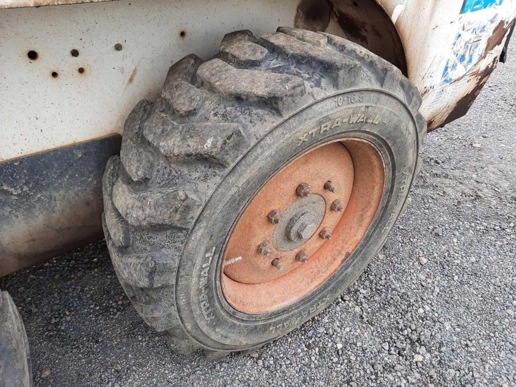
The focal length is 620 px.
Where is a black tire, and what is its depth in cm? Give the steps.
Position in the image: (229, 167)
Opposite edges: (129, 296), (358, 46)
Apparent size = √((358 - 129)² + (296 - 46)²) = 339 px
Physical size ≈ 64.5 cm
Distance = focal length × physical size / apparent size = 620 × 64.5 / 339 = 118.0 cm
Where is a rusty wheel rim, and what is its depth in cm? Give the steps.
Position in the image: (303, 226)
Opposite edges: (232, 305), (374, 146)
Apparent size = √((374 - 232)² + (305 - 146)²) = 213 px
Physical size ≈ 49.2 cm
Distance = focal length × physical size / apparent size = 620 × 49.2 / 213 = 143.2 cm
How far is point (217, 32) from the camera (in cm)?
130.7
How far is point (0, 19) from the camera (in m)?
1.097
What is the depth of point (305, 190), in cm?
136.4
